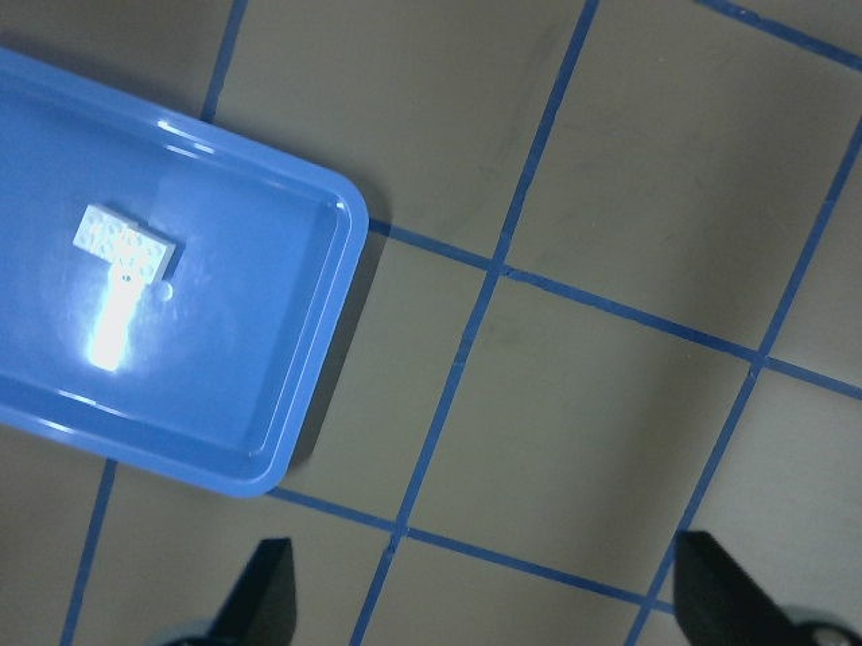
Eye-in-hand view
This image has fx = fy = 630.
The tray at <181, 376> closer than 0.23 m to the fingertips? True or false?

false

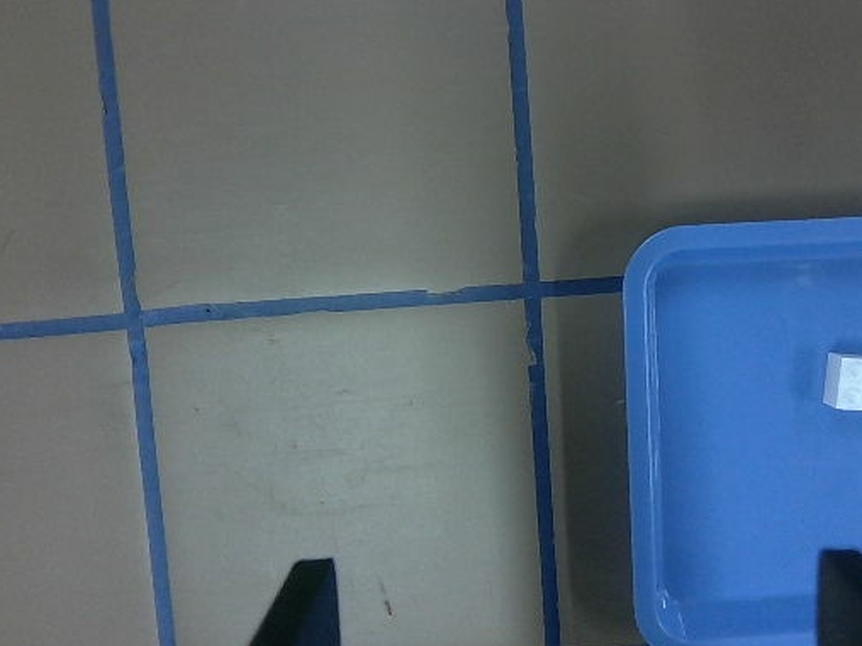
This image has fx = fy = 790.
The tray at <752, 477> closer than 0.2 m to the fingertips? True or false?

false

